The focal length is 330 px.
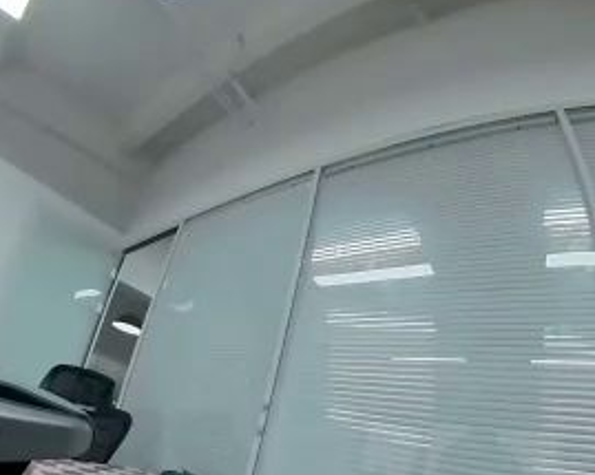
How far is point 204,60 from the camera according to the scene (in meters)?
2.704

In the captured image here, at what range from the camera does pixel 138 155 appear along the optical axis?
349.2cm

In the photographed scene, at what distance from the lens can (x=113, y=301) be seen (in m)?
2.650

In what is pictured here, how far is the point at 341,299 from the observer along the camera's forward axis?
1.264 m

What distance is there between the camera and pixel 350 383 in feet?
3.383

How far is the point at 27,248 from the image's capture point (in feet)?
7.356

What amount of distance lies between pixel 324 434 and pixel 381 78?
1.999 meters

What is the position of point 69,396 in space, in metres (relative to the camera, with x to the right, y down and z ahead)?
(-0.926, 0.598, 1.028)

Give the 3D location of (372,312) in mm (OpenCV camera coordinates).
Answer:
(272, 257, 1161)

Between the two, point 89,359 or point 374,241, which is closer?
point 374,241

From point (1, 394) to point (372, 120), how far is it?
193.7 cm

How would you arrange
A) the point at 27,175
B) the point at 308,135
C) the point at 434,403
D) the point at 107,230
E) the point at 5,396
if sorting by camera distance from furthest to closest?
the point at 107,230 → the point at 27,175 → the point at 308,135 → the point at 434,403 → the point at 5,396

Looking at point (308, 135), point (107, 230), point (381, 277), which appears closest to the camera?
point (381, 277)

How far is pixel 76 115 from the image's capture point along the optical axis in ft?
9.895

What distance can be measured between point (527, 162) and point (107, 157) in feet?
11.278

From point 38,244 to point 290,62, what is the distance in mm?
2547

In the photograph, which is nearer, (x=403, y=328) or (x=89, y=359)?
(x=403, y=328)

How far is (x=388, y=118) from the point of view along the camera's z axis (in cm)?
178.3

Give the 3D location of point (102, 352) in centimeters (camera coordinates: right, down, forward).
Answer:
(-166.2, 90.7, 238.5)

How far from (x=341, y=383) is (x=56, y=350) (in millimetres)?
2418

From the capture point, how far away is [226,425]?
1150 millimetres

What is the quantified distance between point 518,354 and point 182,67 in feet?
10.326

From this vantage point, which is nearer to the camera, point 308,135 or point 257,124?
point 308,135
